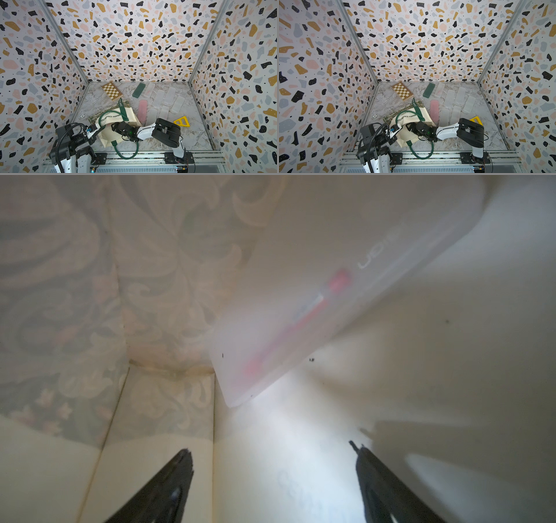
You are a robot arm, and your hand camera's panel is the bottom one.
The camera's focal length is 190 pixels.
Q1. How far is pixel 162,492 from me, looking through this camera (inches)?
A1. 2.8 in

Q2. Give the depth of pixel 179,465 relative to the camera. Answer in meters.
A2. 0.082 m

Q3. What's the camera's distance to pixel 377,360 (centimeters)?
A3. 10.0 cm

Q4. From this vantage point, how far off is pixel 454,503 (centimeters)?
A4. 7.6 cm

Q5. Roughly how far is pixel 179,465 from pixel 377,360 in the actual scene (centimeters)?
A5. 10.3 cm

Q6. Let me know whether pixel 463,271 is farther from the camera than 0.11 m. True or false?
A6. false

